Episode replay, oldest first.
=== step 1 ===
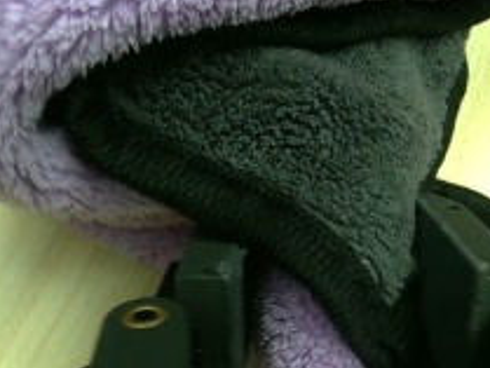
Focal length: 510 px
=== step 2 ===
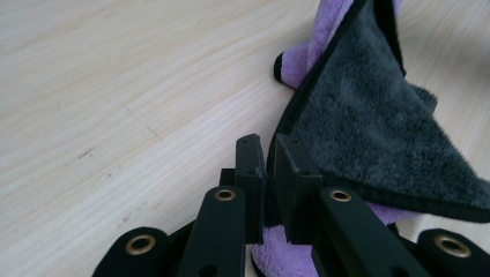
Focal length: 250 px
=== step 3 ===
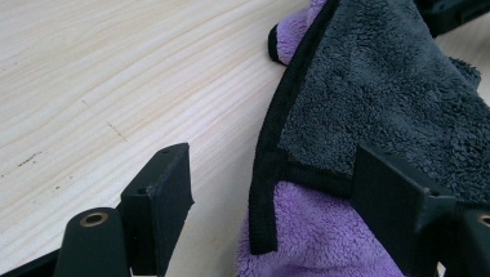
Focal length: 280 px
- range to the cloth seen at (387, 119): 5.3 inches.
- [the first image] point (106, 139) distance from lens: 3.1 inches.
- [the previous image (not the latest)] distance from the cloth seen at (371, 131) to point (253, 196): 4.0 inches.
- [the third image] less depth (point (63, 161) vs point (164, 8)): Point (63, 161).
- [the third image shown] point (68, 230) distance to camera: 2.4 inches.
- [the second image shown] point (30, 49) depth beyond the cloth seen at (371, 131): 3.2 inches.
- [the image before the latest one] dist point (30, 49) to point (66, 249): 7.7 inches.
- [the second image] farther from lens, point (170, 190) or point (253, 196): Point (170, 190).
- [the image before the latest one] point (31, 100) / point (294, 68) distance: 8.5 inches.
